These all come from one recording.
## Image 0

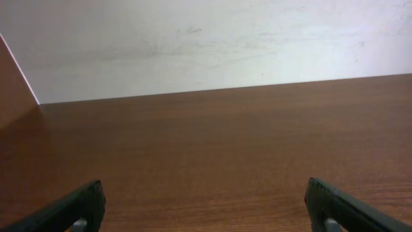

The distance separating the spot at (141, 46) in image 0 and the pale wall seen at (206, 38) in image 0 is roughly eighteen centimetres.
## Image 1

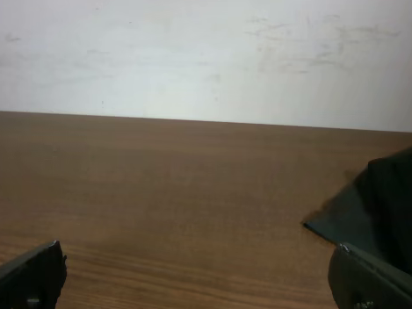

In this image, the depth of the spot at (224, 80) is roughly fifty-nine centimetres.
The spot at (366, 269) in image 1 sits eight centimetres from the camera.
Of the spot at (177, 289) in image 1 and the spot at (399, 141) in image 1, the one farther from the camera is the spot at (399, 141) in image 1.
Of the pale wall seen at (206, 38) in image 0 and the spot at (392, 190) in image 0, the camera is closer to the spot at (392, 190) in image 0.
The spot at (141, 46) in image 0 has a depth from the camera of fifty-seven centimetres.
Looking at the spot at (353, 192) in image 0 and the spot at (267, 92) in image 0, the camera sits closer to the spot at (353, 192) in image 0.
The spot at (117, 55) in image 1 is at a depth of sixty centimetres.
